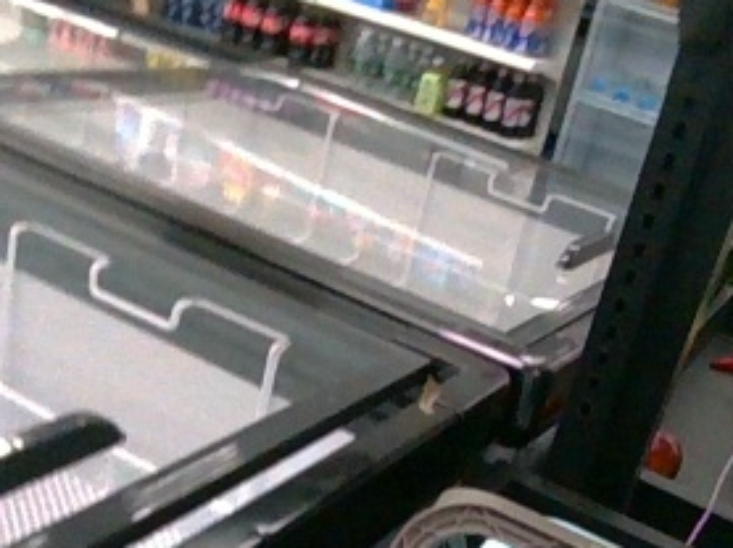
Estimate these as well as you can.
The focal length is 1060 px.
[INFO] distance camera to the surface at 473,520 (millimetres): 416
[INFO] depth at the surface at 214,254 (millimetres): 1070
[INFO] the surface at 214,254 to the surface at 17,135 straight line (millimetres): 319
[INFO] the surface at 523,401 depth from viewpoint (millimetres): 952
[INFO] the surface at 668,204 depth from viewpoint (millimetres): 834
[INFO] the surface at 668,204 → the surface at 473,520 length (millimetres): 488
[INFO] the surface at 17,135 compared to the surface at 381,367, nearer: surface at 381,367
